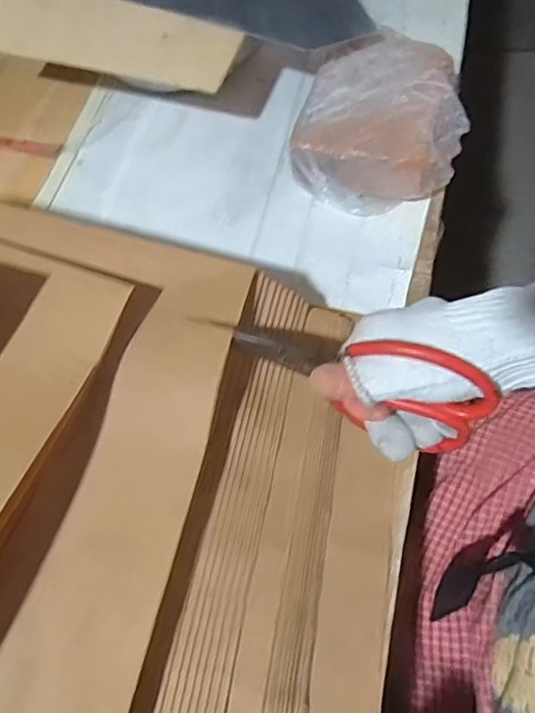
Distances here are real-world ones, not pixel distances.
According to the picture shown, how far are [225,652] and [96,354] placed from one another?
0.174 m

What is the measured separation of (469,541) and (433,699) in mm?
112

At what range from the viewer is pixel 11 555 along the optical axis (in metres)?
0.320

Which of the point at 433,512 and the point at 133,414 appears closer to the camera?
the point at 133,414

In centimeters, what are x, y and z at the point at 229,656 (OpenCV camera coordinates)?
(-1.9, 15.7, 32.3)

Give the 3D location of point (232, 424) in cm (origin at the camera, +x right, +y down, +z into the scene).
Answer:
(-2.1, 4.0, 35.9)

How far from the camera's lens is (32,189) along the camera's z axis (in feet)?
1.704

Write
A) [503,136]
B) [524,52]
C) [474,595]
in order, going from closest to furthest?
1. [474,595]
2. [503,136]
3. [524,52]

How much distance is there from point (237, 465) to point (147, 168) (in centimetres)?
30.6

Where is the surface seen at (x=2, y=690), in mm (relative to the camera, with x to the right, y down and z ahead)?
(-129, 161, 303)

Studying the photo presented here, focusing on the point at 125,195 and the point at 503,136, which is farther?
the point at 503,136

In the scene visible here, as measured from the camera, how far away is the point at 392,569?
1.212ft

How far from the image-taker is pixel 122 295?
0.331 meters

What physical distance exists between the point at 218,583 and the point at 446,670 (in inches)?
8.76

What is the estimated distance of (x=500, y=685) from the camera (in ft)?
1.186

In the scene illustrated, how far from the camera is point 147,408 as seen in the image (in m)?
0.331

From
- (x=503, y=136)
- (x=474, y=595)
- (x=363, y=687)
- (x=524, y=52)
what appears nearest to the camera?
(x=363, y=687)

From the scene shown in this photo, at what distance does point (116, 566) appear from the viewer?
1.031ft

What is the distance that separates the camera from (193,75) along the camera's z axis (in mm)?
461

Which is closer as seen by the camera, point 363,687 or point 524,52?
point 363,687

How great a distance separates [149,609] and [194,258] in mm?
201

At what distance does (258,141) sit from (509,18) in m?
1.362

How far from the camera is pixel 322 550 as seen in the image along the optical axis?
1.197ft
